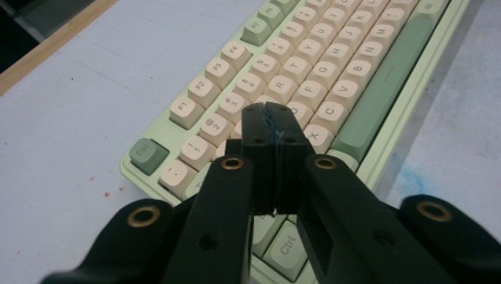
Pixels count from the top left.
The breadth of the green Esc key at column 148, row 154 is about 2.0 centimeters.
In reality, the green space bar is 1.7 centimeters wide.
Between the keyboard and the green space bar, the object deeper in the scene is the keyboard.
